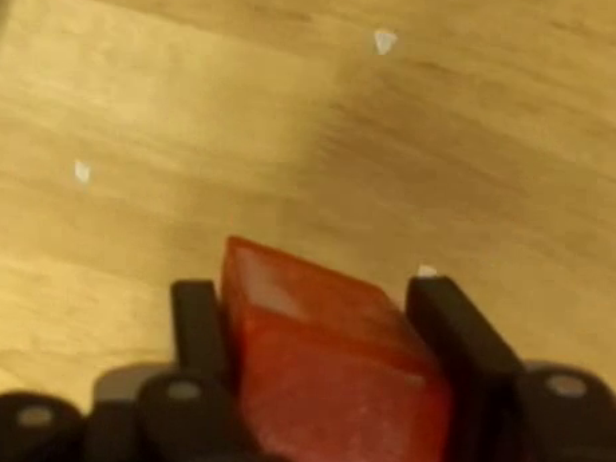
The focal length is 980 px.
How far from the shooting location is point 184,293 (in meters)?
0.157

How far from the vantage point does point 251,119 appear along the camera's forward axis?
0.284 metres

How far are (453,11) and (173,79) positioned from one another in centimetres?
7.9

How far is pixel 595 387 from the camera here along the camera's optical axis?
13.4cm

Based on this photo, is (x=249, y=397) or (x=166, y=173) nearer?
(x=249, y=397)

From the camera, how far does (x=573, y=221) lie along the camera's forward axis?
0.300m

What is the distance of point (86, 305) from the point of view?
11.59 inches

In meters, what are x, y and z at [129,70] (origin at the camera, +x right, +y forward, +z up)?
(-0.051, 0.277, 0.046)

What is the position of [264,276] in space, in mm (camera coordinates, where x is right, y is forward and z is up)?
(-8, 175, -8)

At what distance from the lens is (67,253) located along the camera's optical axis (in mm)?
290

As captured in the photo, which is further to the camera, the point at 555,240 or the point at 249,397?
the point at 555,240

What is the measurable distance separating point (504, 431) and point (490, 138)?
165mm

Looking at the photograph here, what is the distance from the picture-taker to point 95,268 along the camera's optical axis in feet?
0.957

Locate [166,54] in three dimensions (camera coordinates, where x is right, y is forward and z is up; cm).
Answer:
(-4.0, 27.7, 5.0)

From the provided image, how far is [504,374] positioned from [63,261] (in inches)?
7.13

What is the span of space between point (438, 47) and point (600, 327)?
0.321 ft

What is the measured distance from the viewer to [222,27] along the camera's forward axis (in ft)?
0.908

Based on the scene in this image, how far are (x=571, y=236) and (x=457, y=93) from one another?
5.5 cm

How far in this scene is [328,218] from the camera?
29.4 centimetres

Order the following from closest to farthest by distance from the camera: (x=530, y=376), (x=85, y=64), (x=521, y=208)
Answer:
1. (x=530, y=376)
2. (x=85, y=64)
3. (x=521, y=208)

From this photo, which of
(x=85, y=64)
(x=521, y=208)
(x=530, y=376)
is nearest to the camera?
(x=530, y=376)
